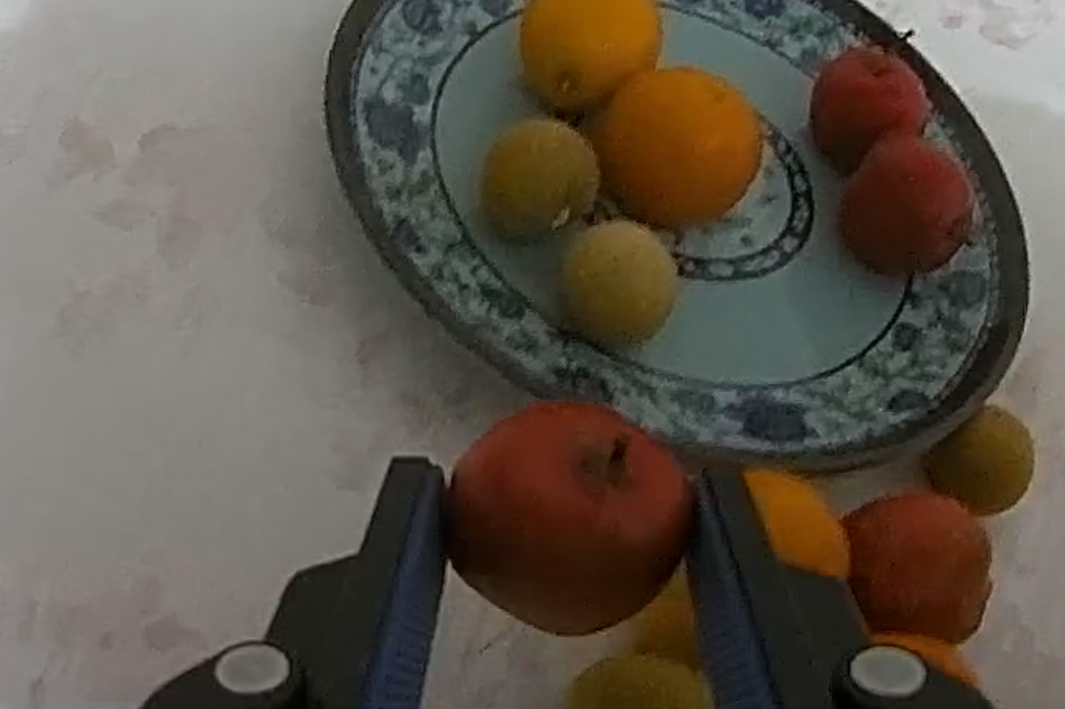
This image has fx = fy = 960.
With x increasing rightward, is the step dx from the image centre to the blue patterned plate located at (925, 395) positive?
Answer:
yes
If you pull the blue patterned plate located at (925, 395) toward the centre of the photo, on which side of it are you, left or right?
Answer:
left
